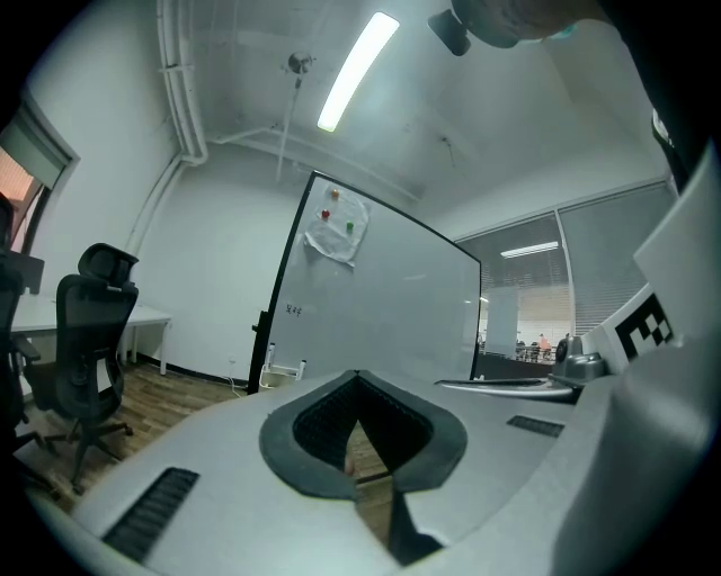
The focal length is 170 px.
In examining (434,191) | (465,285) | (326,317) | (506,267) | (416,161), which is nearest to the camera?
(326,317)

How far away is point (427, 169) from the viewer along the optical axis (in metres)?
2.294

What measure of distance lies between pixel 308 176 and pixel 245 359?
2.821 m

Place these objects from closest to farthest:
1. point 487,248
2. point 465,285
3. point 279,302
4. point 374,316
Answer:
point 279,302 → point 374,316 → point 465,285 → point 487,248

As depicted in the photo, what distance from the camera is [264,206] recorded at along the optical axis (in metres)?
2.049

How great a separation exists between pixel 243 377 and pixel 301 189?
9.149ft

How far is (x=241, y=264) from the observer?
1.886m

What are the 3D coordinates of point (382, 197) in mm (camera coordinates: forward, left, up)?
(2857, -443, 1663)

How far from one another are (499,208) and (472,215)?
1.172 feet

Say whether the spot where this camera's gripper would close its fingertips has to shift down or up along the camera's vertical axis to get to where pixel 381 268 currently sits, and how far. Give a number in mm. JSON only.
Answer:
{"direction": "up", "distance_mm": 135}

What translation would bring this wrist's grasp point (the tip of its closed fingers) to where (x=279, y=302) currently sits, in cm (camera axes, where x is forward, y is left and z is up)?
(39.7, 25.4, 1.0)

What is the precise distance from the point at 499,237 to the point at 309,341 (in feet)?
7.082

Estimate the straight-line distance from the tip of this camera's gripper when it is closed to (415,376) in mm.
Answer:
738

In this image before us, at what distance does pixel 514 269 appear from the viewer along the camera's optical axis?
1.385 meters

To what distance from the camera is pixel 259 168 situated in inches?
79.43

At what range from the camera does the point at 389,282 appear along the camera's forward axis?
0.688 m

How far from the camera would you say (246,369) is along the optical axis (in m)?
1.825

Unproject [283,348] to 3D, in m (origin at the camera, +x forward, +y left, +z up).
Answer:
(0.497, 0.237, -0.190)

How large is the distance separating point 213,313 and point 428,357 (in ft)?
7.519

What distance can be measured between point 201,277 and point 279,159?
1853 mm

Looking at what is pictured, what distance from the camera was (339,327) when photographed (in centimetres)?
58.1

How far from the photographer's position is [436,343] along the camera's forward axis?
2.571 ft

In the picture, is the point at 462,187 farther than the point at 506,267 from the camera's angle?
Yes

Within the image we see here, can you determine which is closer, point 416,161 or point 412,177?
point 416,161

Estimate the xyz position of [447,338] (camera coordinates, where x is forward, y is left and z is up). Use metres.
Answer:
(0.826, -0.478, -0.266)

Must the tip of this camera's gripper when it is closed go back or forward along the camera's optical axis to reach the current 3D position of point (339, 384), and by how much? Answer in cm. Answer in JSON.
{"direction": "back", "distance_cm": 2.2}

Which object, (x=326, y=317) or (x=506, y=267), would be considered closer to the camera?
(x=326, y=317)
